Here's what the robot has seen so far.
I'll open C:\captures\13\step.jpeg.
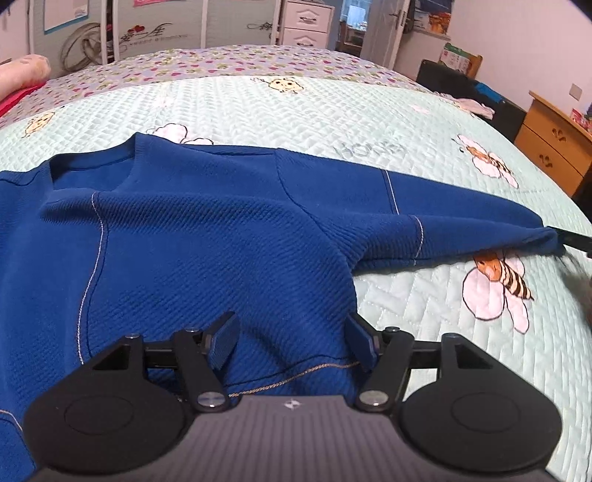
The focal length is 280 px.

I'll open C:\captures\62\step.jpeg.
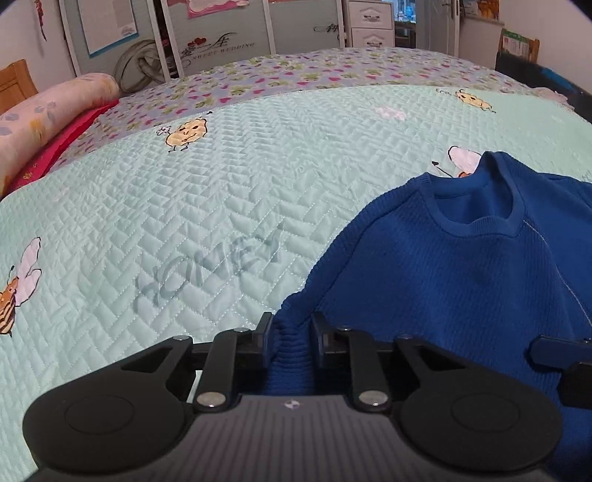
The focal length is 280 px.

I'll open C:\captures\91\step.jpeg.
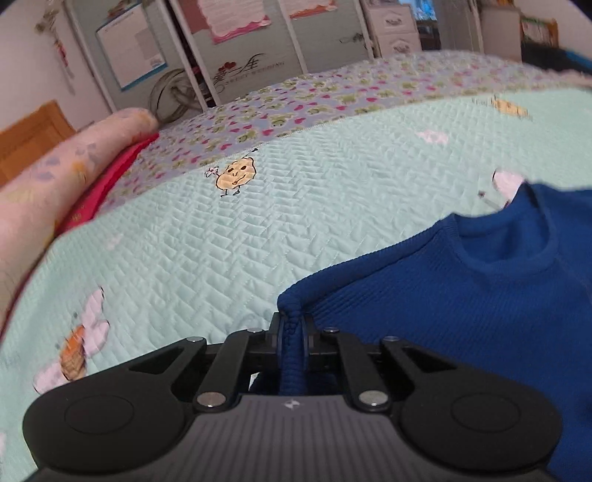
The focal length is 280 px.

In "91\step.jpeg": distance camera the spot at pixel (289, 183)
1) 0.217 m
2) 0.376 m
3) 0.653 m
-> 2) 0.376 m
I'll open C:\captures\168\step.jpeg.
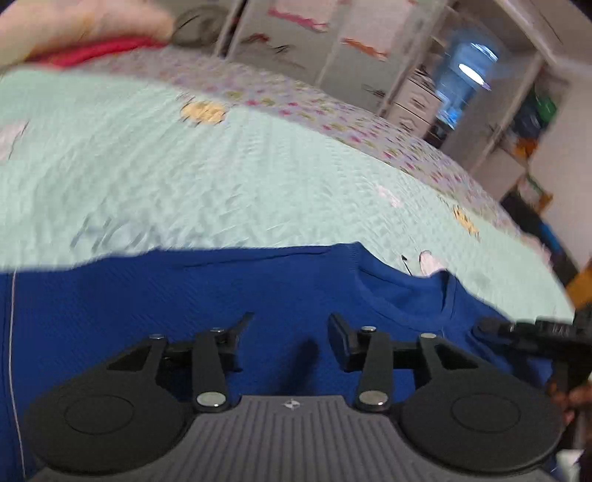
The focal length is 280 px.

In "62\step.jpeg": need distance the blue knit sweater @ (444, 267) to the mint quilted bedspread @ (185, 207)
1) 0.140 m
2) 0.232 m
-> 2) 0.232 m
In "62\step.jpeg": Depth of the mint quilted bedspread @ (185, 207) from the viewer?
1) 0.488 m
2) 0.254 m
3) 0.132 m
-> 2) 0.254 m
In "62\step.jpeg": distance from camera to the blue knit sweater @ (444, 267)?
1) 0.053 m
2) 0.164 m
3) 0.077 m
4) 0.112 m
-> 2) 0.164 m
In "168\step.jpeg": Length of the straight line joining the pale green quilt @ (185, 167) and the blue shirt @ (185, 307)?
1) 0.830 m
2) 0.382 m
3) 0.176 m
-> 3) 0.176 m
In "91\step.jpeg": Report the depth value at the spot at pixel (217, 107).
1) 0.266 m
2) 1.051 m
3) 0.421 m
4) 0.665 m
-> 2) 1.051 m
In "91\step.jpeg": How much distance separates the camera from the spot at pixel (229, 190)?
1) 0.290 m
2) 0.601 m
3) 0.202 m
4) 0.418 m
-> 4) 0.418 m
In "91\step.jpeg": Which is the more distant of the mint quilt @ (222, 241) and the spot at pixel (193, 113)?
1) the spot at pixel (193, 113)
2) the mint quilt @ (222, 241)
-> 1) the spot at pixel (193, 113)
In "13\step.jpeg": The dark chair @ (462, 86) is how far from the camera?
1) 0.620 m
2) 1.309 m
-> 2) 1.309 m
